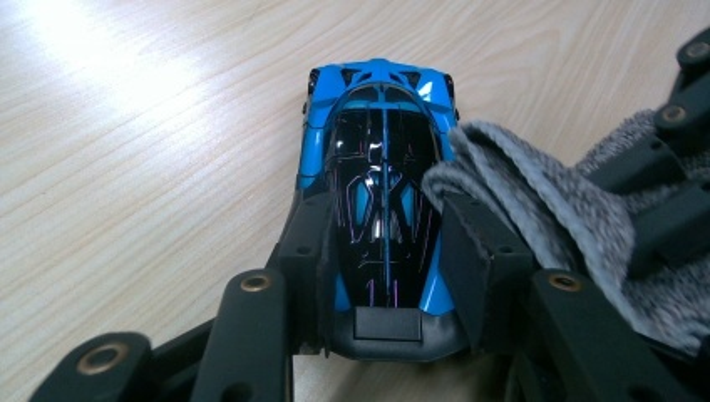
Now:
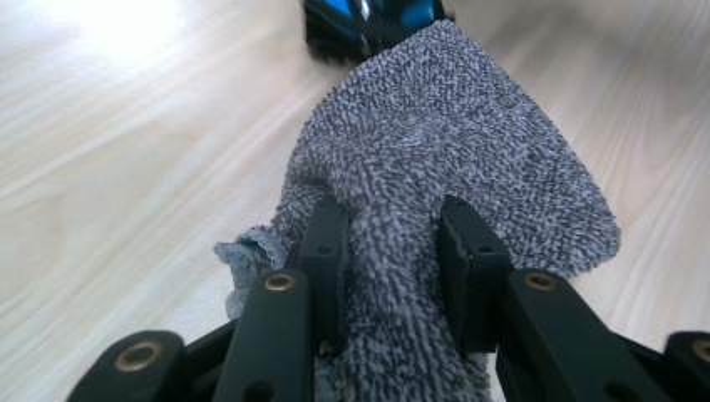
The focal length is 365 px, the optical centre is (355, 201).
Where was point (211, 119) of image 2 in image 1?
out of view
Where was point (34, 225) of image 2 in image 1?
out of view
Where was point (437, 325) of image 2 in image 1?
moved
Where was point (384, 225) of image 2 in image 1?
moved
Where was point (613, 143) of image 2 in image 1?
out of view
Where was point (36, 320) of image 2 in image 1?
out of view
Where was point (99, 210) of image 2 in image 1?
out of view
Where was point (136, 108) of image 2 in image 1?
out of view
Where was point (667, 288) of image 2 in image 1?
out of view
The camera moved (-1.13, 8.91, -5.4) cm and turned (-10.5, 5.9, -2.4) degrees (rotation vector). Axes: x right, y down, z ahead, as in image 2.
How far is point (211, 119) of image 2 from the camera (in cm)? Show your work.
Same point in image 1: out of view, so can't triangulate
Depth by eye ~ 15.9 cm
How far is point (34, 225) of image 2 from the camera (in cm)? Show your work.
Same point in image 1: out of view, so can't triangulate
Depth by eye ~ 12.9 cm
